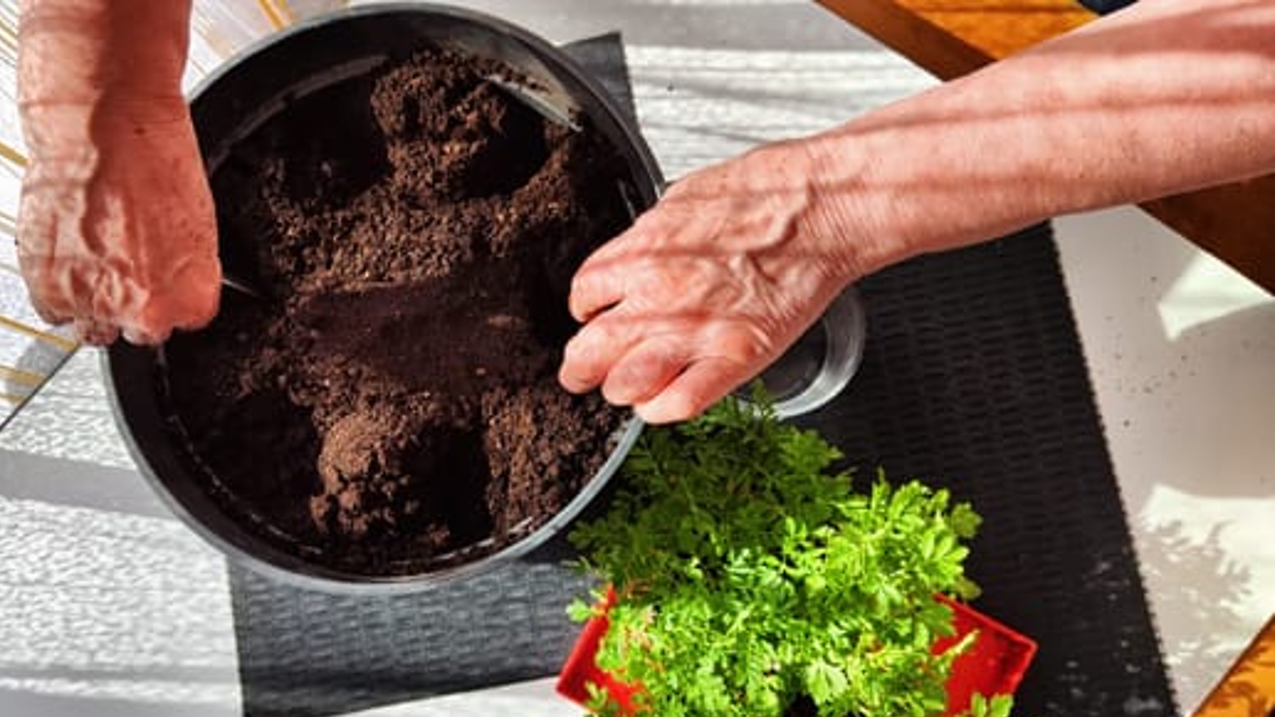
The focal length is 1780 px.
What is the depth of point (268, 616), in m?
0.803
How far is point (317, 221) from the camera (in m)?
0.663
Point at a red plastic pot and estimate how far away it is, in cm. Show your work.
Pixel: (962, 686)
Edge pixels: (562, 671), (1026, 666)
Apparent size = sqrt((1026 - 562)^2 + (671 - 666)^2) = 464 px
True size: about 19.5 cm
Distance = focal length * true size / apparent size = 1780 * 19.5 / 464 = 74.8 cm
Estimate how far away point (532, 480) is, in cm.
65.7
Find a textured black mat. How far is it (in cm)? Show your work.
Pixel: (905, 416)
Edge pixels: (238, 639), (1113, 475)
Apparent size = sqrt((1113 - 238)^2 + (639 - 475)^2) = 890 px
True size: about 39.9 cm
Distance = focal length * true size / apparent size = 1780 * 39.9 / 890 = 79.8 cm
